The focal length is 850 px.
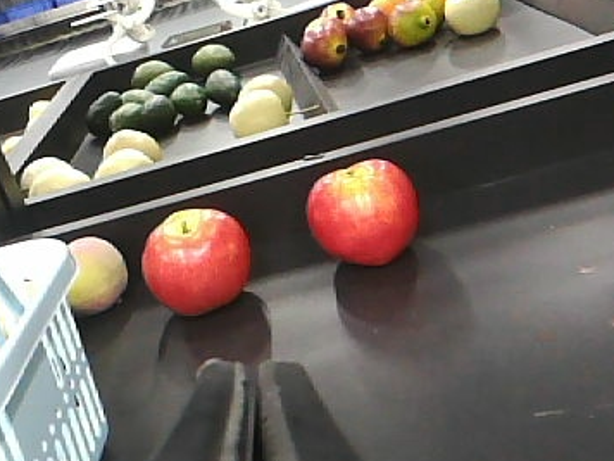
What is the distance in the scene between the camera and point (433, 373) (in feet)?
1.959

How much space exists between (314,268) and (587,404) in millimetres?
317

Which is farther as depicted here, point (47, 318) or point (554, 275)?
point (554, 275)

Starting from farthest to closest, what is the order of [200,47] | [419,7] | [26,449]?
[200,47], [419,7], [26,449]

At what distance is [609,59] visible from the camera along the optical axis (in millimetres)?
930

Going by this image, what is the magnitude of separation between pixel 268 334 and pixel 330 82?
0.716m

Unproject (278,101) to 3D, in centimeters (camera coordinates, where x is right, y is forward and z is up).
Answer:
(-3.7, 108.2, 16.4)

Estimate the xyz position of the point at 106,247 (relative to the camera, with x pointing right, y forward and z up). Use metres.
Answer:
(-0.198, 0.827, -0.018)

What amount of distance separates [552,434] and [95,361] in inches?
15.76

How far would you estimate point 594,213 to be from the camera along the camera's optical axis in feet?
2.442

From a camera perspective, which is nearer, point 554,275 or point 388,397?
point 388,397

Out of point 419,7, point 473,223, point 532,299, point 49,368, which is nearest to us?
point 49,368

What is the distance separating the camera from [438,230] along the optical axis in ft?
2.612

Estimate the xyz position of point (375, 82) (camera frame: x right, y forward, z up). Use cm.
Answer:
(10.0, 127.2, 22.0)

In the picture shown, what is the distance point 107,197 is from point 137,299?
0.575ft

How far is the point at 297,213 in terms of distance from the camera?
0.855 m

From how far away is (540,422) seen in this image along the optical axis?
523 millimetres

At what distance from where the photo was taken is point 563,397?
1.767 feet

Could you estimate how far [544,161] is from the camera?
2.792 ft

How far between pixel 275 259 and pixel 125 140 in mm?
365

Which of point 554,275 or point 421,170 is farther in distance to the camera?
point 421,170

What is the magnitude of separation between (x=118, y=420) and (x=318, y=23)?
938 millimetres

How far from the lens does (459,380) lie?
58.1 cm
